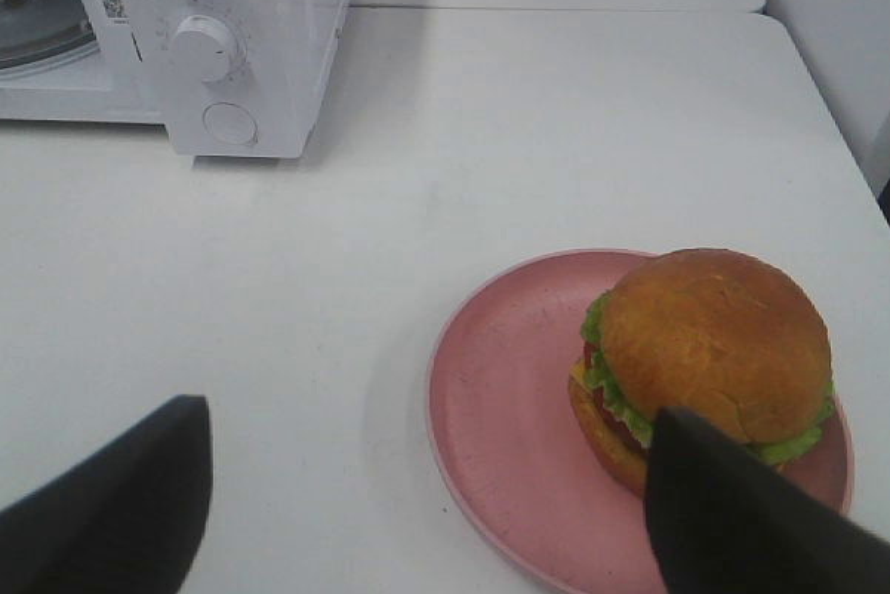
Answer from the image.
Q: How far left/right must the TCP travel to sit in line with the pink round plate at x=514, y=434?
[A] 3.8 centimetres left [B] 3.8 centimetres right
A: B
Q: With 49 centimetres more along my pointing direction, would I still be short of the pink round plate?
[A] No [B] Yes
A: A
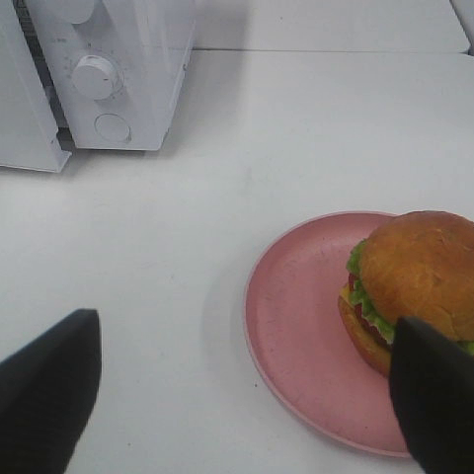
Q: How far left/right must the TCP travel to sit in line with the burger?
[A] 10.8 centimetres right [B] 10.8 centimetres left
A: A
Q: With 9.9 centimetres more along my pointing direction, would I still be short of the pink plate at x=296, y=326?
[A] Yes [B] No
A: A
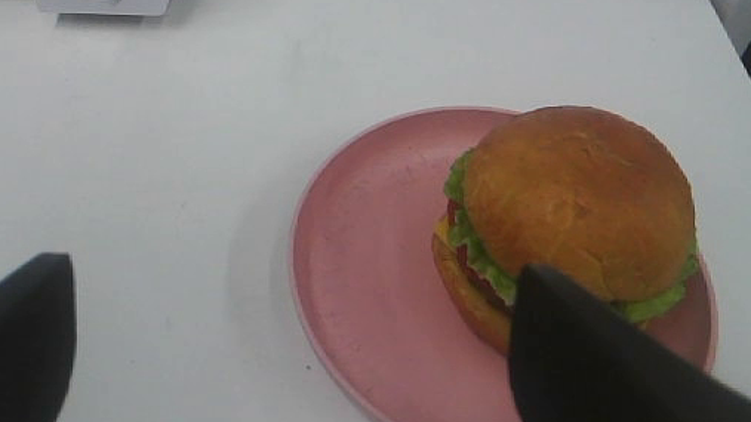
Q: How far left/right must the TCP travel to sit in line with the burger?
[A] 10.8 centimetres right [B] 10.8 centimetres left
A: A
Q: With 8 centimetres more along my pointing direction, would I still be short of the burger?
[A] Yes [B] No
A: A
